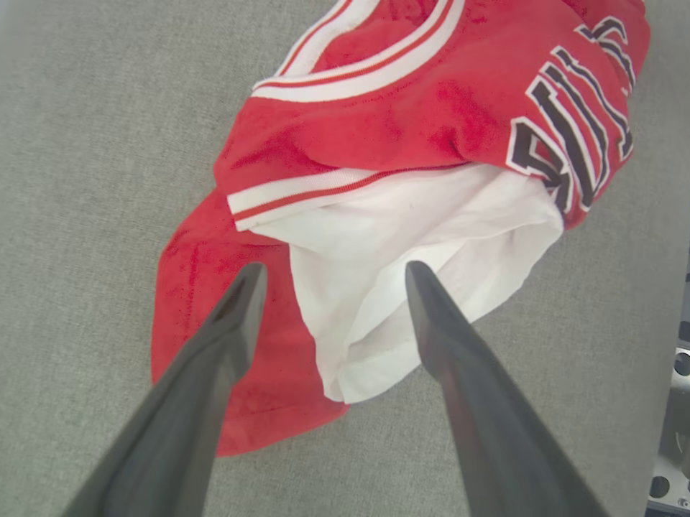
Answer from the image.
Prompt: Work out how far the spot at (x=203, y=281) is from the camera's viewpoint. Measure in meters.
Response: 0.189 meters.

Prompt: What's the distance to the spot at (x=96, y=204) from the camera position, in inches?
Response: 8.2 inches.

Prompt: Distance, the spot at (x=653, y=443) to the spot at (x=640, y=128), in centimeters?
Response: 19.4 centimeters.

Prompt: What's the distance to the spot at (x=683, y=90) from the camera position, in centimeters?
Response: 22.1 centimeters.

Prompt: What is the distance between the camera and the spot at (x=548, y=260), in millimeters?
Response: 202 millimeters.

